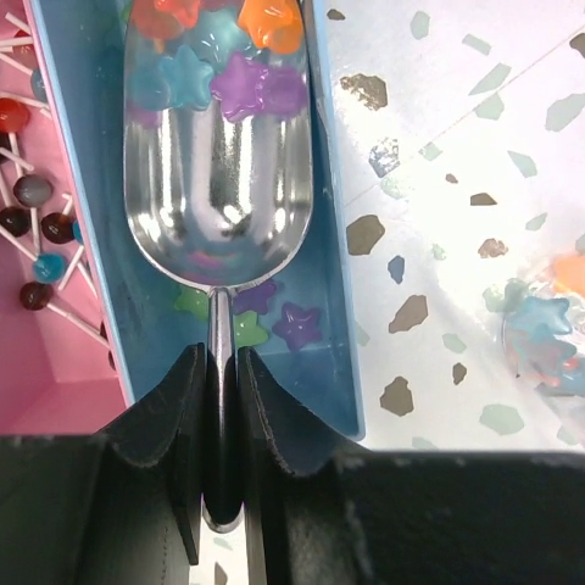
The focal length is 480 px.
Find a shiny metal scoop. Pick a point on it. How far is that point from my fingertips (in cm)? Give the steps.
Where the fingertips would meet: pixel (222, 357), depth ≈ 14.9 cm
Shiny metal scoop: pixel (218, 189), depth ≈ 13.9 cm
Forward = object depth - fingertip depth = 13.9 - 14.9 = -1.0 cm
Right of the fingertips ≈ -0.1 cm
Down from the fingertips ≈ -5.0 cm
Distance = √(forward² + right² + down²) = √((-1.0)² + (-0.1)² + (-5.0)²) = 5.1 cm
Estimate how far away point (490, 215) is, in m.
0.190
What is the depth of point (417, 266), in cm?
20.0
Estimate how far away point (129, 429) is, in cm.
8.4
